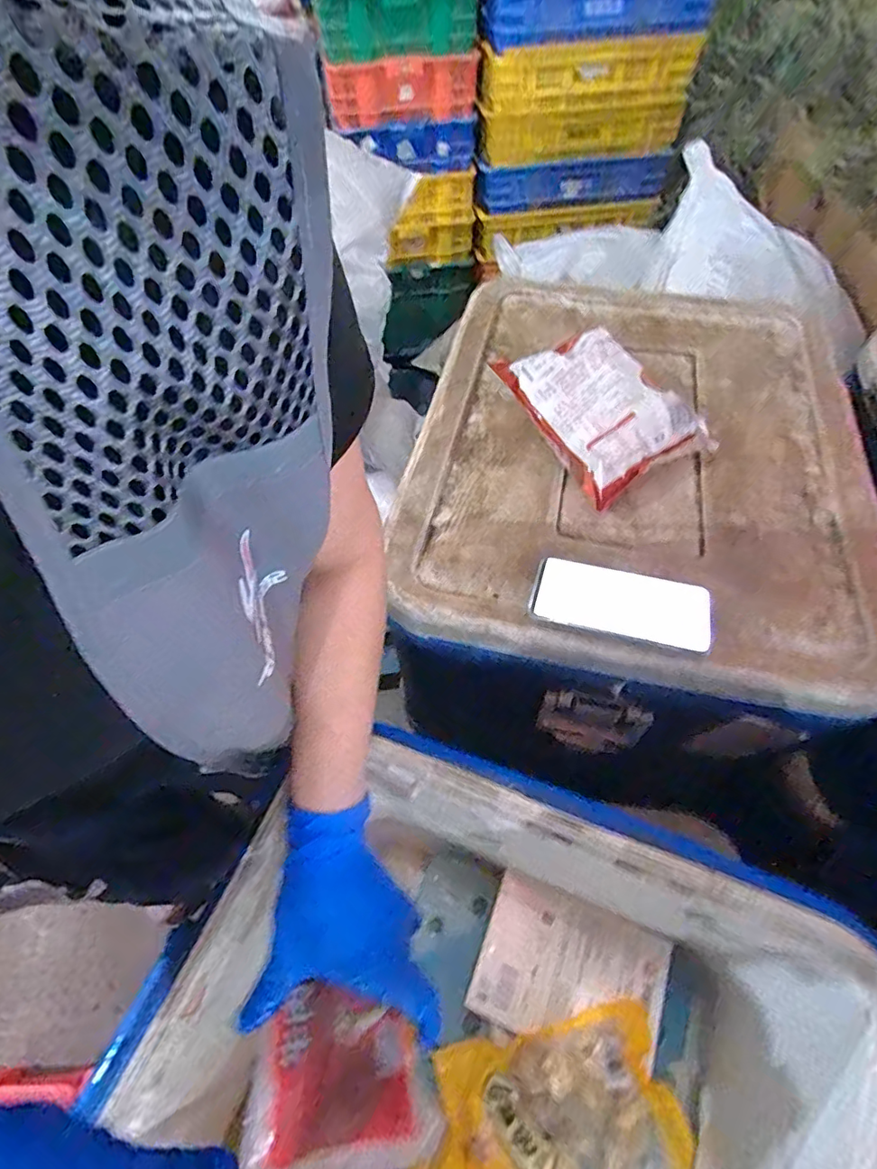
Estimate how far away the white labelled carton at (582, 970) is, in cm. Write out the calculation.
Edge pixels: (480, 947), (664, 1002)
Real size: about 21.0 cm
Size in pixels = sqrt((664 - 480)^2 + (1002 - 947)^2) = 192 px
Focal length: about 530 px
Depth = focal length * real size / size in pixels = 530 * 21.0 / 192 = 58.0 cm
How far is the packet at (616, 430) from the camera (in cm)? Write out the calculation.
Edge pixels: (498, 361), (608, 509)
Real size: about 21.9 cm
Size in pixels = sqrt((608 - 498)^2 + (509 - 361)^2) = 184 px
Depth = focal length * real size / size in pixels = 530 * 21.9 / 184 = 63.1 cm
